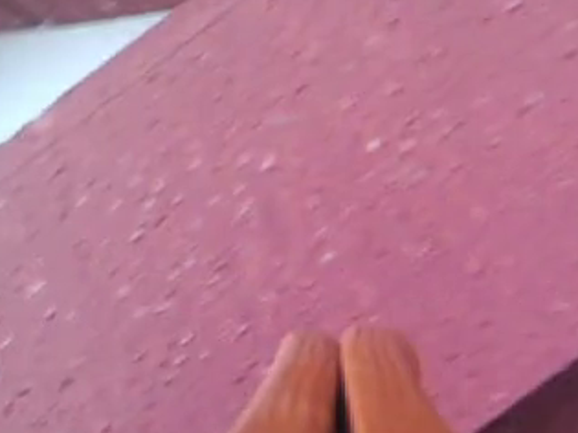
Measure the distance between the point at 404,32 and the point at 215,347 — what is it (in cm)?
8.2

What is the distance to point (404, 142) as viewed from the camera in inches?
7.80

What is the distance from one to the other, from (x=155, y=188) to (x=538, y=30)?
9.4 cm

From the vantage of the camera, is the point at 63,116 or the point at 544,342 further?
the point at 63,116

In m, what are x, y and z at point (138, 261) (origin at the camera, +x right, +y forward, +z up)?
(-0.035, 0.213, -0.010)

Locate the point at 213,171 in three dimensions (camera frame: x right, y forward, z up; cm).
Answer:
(-1.7, 21.0, 1.0)

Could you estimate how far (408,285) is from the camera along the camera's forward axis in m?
0.194

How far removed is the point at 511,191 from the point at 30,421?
0.120 meters

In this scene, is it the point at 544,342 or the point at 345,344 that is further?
the point at 544,342

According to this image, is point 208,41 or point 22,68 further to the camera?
point 22,68

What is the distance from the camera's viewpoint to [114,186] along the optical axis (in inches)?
8.53

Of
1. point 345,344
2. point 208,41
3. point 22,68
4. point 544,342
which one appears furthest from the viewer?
point 22,68

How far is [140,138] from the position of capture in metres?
0.216

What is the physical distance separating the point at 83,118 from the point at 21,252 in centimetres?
3.5

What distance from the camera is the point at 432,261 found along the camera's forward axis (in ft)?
0.634

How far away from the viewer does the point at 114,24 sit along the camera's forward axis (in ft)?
1.093

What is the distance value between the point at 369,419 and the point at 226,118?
0.128 meters

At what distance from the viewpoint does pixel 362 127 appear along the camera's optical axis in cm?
20.1

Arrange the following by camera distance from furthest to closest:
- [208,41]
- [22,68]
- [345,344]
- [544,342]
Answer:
[22,68]
[208,41]
[544,342]
[345,344]

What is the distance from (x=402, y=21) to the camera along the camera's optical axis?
20.2cm

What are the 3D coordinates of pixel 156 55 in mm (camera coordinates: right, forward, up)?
(-32, 217, 39)

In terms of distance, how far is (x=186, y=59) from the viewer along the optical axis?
21.5cm
